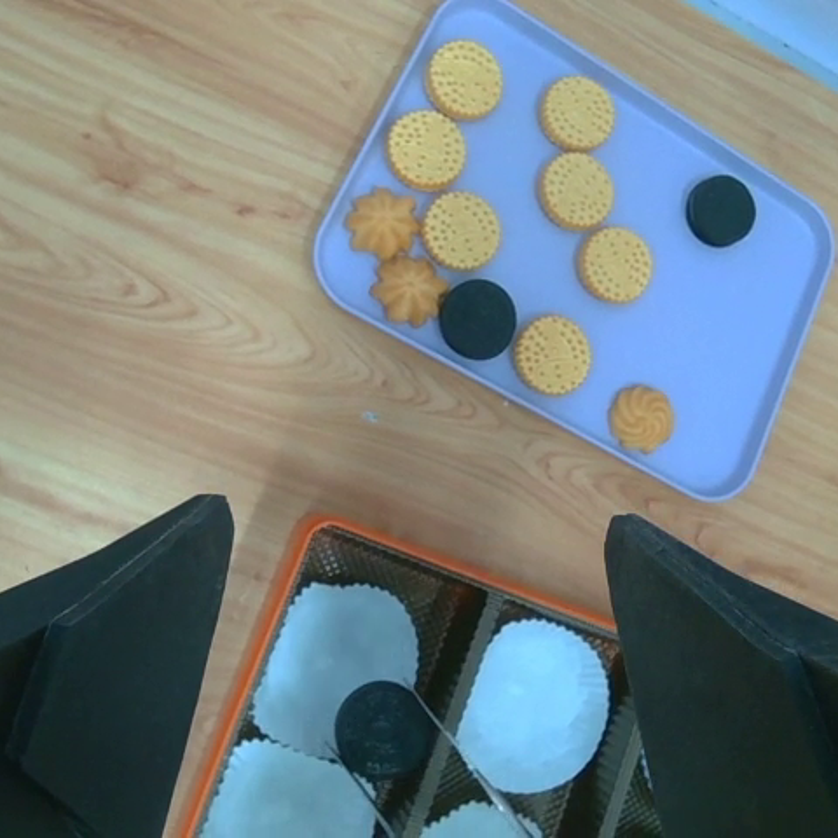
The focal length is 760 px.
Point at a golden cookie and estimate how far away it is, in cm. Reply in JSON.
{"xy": [550, 350], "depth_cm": 45.0}
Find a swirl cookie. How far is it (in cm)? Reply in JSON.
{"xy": [638, 409], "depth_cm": 46.5}
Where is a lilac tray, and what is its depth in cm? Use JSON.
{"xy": [706, 339], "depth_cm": 48.8}
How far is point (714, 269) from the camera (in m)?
0.493
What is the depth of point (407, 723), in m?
0.388
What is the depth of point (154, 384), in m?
0.406
